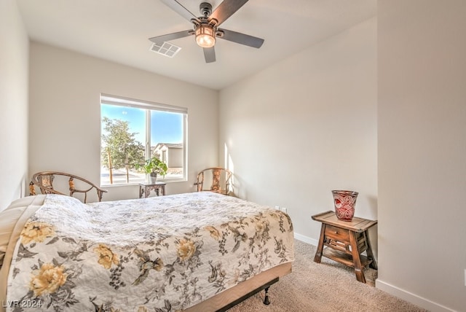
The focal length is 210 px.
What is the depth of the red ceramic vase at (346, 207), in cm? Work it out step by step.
Edges: (345, 190), (345, 221)
True size ≈ 32.4 cm
Size in the image = 221 − 190 = 31 px
Distance from the camera = focal length × true size ÷ size in the image = 210 × 32.4 ÷ 31 = 219.5 cm
